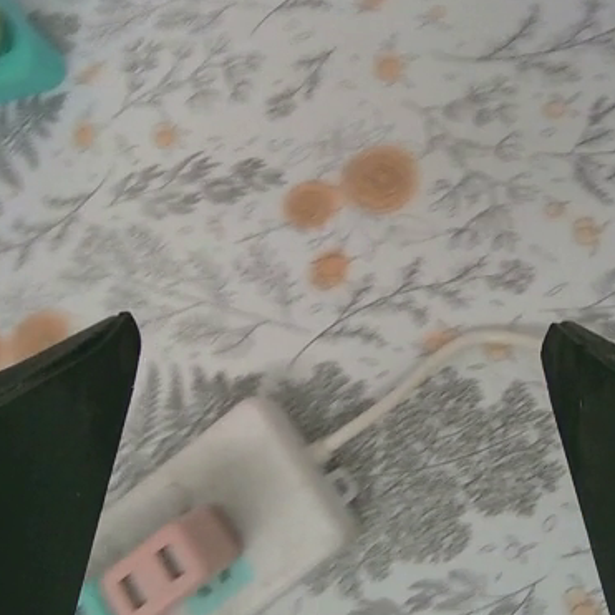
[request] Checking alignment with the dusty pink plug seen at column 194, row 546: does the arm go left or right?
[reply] From what I can see, left.
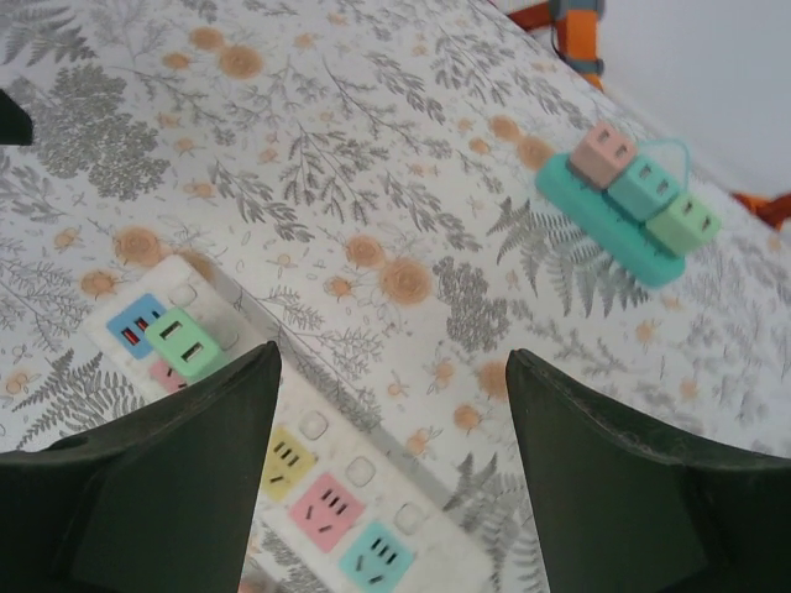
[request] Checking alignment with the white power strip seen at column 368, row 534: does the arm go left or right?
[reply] From what I can see, left.
